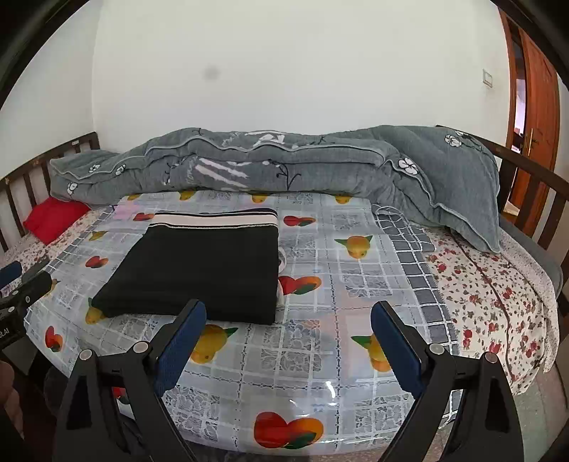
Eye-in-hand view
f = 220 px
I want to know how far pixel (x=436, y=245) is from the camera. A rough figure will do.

about 19 inches

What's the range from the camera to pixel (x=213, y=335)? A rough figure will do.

about 11 inches

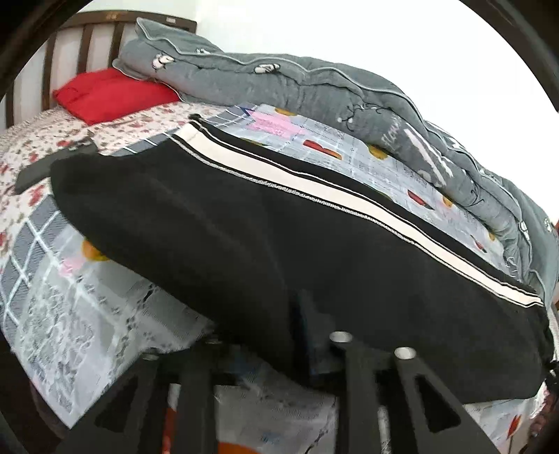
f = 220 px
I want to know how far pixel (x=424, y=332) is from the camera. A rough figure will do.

about 5 inches

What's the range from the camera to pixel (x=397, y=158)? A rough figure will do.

about 18 inches

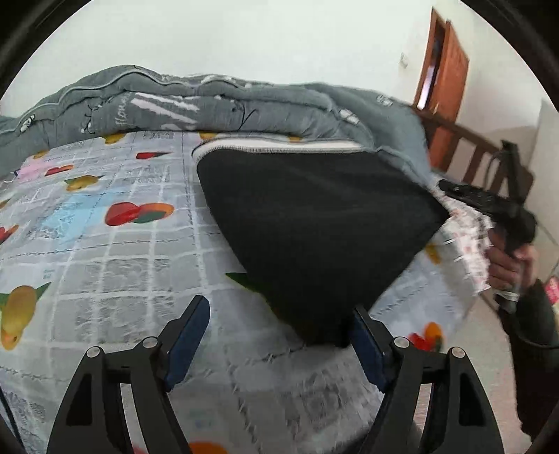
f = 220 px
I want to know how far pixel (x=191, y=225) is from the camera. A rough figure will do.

about 8 inches

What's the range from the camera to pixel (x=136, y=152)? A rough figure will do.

about 14 inches

